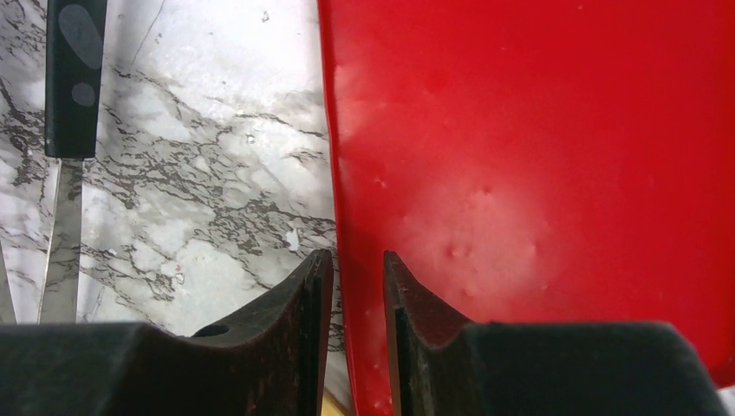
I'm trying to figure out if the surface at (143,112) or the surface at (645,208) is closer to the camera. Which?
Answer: The surface at (143,112), by the look of it.
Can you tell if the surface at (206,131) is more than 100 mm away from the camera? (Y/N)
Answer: Y.
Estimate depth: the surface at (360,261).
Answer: It's roughly 165 mm from the lens.
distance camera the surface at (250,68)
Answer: Around 155 mm.
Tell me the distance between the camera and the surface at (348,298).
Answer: Depth: 166 mm.
